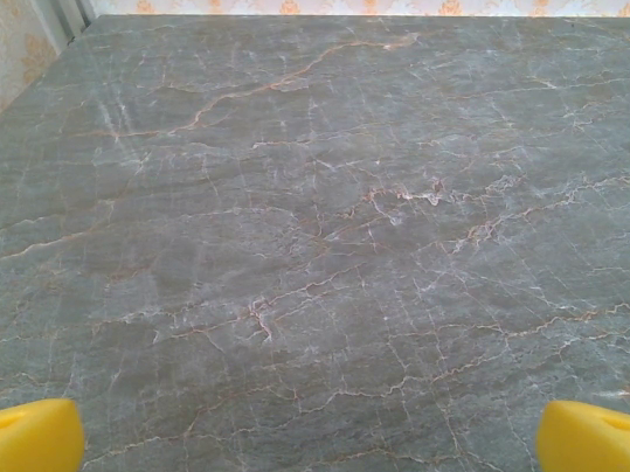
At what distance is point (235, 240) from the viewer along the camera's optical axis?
0.750ft

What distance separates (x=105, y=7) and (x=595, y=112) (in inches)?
17.14

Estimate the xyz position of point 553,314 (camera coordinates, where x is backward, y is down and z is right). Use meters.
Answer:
(-0.192, 0.033, 0.099)

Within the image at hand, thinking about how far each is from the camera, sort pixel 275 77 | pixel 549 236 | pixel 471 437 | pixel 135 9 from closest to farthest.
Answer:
pixel 471 437 → pixel 549 236 → pixel 275 77 → pixel 135 9

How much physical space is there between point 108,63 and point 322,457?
1.116 ft

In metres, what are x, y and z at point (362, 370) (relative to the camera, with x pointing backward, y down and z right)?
(-0.179, 0.053, 0.019)

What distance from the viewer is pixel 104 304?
207 millimetres

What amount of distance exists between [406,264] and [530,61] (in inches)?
8.16

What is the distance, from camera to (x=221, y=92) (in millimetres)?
322

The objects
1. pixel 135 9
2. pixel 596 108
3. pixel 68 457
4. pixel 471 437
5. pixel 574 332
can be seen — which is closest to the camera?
pixel 68 457

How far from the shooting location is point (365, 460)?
0.157 meters

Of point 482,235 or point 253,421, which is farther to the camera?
point 482,235

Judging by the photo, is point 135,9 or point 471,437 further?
point 135,9

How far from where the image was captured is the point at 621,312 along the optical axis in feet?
0.626

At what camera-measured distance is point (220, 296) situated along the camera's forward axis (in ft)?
0.677

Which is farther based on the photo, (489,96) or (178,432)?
(489,96)

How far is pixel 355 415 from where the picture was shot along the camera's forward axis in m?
0.168

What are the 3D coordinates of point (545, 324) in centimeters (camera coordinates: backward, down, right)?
(-18.9, 3.6, 9.5)

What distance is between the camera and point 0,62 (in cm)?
38.7

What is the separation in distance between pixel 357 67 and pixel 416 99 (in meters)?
0.058

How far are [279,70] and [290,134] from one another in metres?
0.080

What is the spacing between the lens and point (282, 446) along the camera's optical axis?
16.1 centimetres

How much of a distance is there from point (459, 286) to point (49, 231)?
0.210 meters
